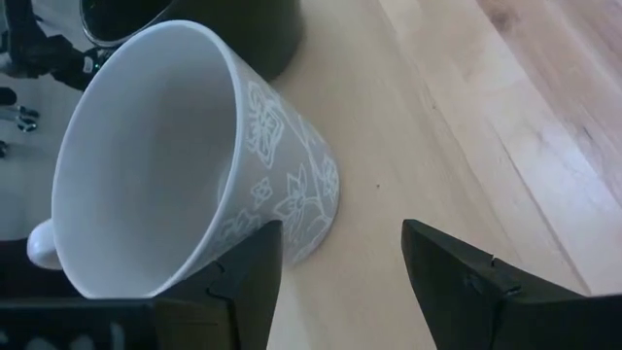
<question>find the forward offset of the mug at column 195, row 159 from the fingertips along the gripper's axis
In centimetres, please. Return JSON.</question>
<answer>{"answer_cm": 6.4}</answer>
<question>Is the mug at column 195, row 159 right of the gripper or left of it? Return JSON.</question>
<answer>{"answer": "left"}</answer>
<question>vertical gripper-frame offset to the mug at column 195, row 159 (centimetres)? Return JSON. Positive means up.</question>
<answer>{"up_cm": 0.5}</answer>
